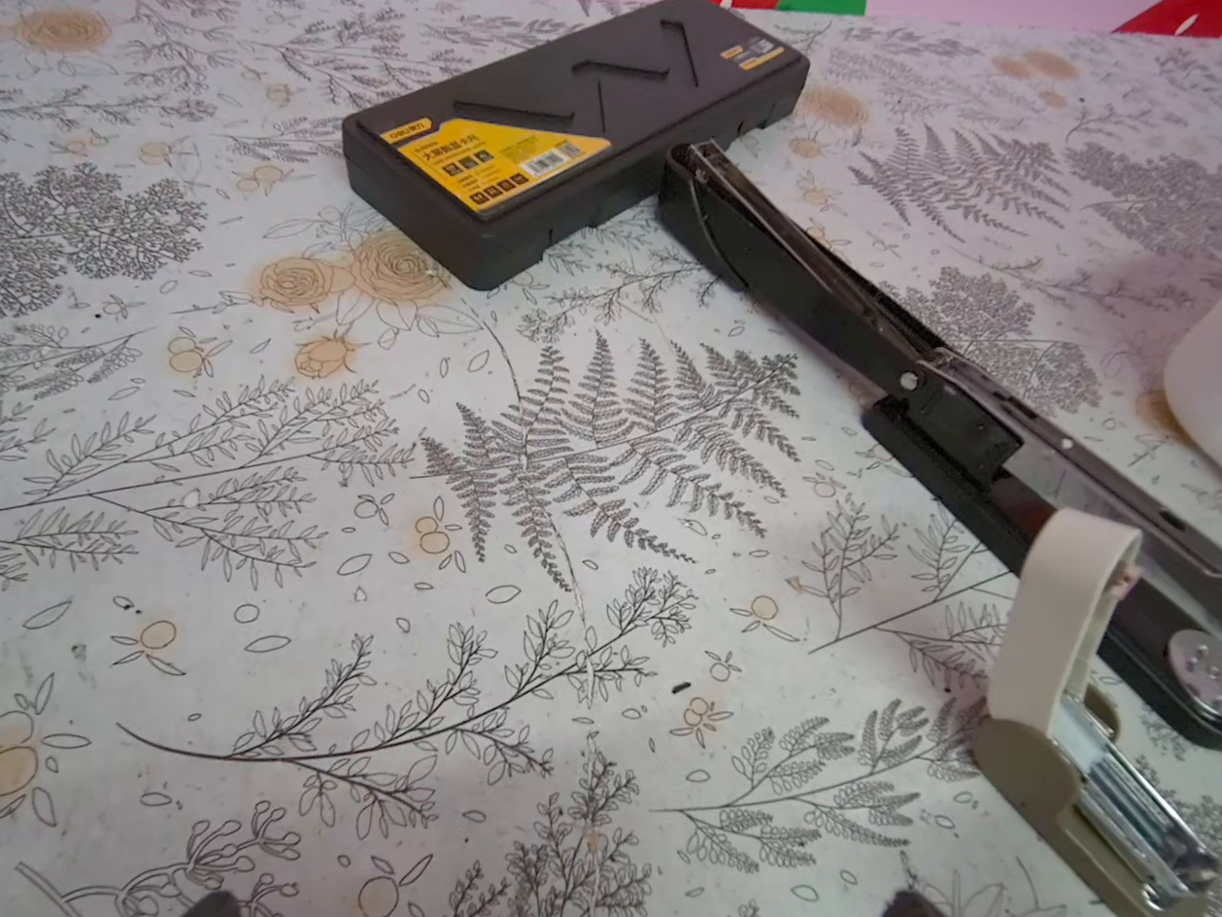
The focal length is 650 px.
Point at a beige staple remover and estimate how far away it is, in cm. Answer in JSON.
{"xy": [1051, 762], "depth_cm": 17.3}
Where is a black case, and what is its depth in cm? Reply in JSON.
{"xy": [642, 82], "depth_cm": 31.5}
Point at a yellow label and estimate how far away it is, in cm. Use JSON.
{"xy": [488, 163], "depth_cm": 26.3}
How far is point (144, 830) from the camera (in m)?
0.156
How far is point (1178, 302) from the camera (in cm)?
33.2
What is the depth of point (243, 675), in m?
0.176
